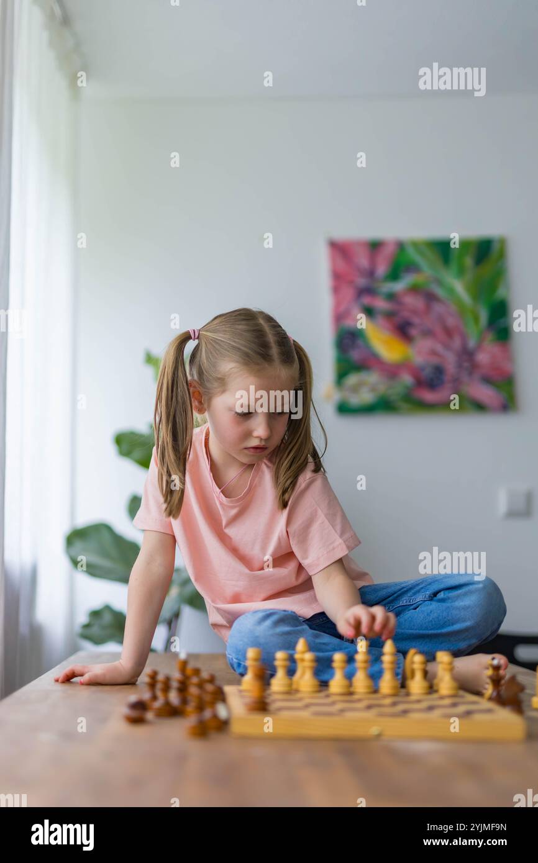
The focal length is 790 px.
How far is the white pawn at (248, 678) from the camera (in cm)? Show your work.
Edge pixels: (255, 647), (247, 691)
Physical size ≈ 5.6 cm
Apparent size = sqrt((255 - 247)^2 + (691 - 647)^2) = 45 px
Depth = focal length * physical size / apparent size = 790 * 5.6 / 45 = 98.3 cm
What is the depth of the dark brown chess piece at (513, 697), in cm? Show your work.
Edge pixels: (514, 674), (512, 710)
Physical size ≈ 4.5 cm
Apparent size = sqrt((514 - 512)^2 + (710 - 674)^2) = 36 px
Depth = focal length * physical size / apparent size = 790 * 4.5 / 36 = 98.8 cm
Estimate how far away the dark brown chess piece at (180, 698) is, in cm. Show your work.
Edge pixels: (180, 675), (180, 715)
Physical size ≈ 5.2 cm
Apparent size = 715 - 675 = 40 px
Depth = focal length * physical size / apparent size = 790 * 5.2 / 40 = 102.7 cm
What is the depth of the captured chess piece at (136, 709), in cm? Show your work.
Edge pixels: (136, 697), (136, 724)
Physical size ≈ 3.3 cm
Apparent size = 724 - 697 = 27 px
Depth = focal length * physical size / apparent size = 790 * 3.3 / 27 = 96.6 cm
